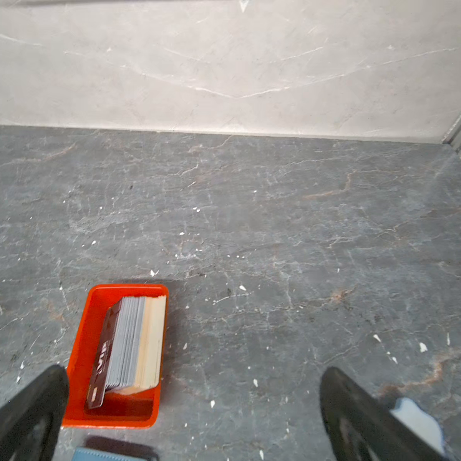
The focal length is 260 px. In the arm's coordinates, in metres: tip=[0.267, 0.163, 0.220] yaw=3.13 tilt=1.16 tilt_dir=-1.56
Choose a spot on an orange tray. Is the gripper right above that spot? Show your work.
Orange tray: pixel (125, 412)
Spot straight below the gripper: (203, 430)
Offset right in the image ≈ -0.081 m
Offset up in the image ≈ 0.017 m
Image right, in the arm's axes = (cos(yaw), sin(yaw)) = (cos(3.13), sin(3.13)) = (-1.000, 0.012)
Image up, in the arm's axes = (-sin(yaw), cos(yaw)) = (-0.012, -1.000)
Move = offset right × image right + offset up × image up = -0.081 × (-1.000, 0.012) + 0.017 × (-0.012, -1.000) = (0.081, -0.018) m
Target = tip + move = (0.267, 0.163) + (0.081, -0.018) = (0.348, 0.145) m
Distance to move = √(0.081² + (-0.018)²) = 0.083 m
Lined up (within 0.02 m)? 0.083 ≥ 0.02, so no
